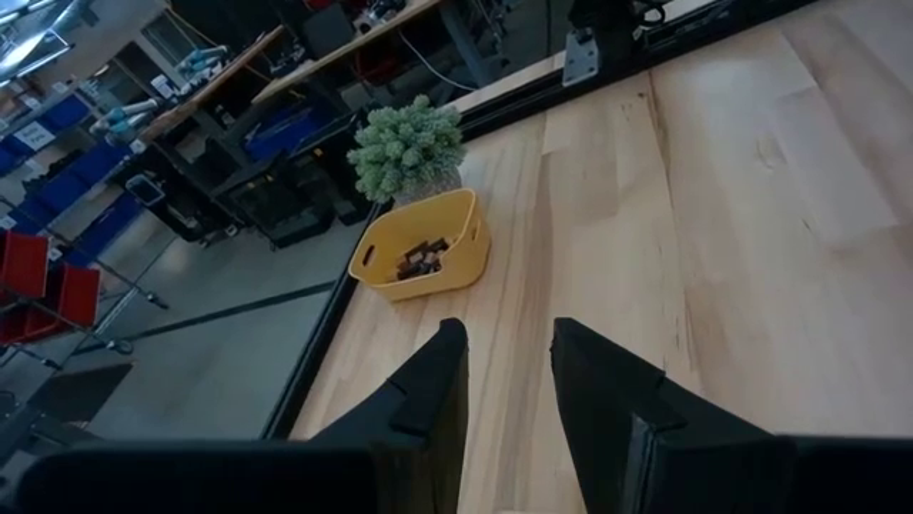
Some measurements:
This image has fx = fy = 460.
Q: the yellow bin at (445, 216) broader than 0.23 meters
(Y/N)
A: N
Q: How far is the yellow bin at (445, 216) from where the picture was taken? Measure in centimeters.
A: Approximately 53.3 centimeters
